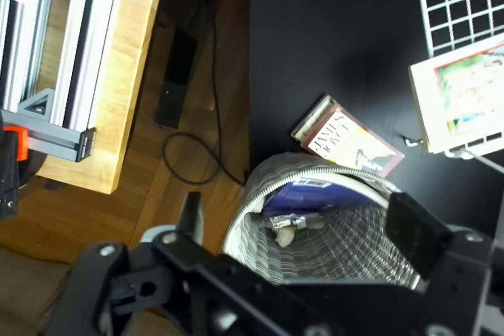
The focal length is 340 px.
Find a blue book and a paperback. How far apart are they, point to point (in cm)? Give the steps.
Blue book: pixel (301, 196), depth ~ 59.1 cm
Paperback: pixel (350, 142), depth ~ 64.9 cm
Gap across the image ~ 14.4 cm
Depth gap = 64.9 - 59.1 = 5.8 cm
Distance = sqrt(gap across the image**2 + depth gap**2) = sqrt(14.4**2 + 5.8**2) = 15.5 cm
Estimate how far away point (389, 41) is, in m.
0.64
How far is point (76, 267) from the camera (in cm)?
10.0
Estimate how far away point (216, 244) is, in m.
1.30
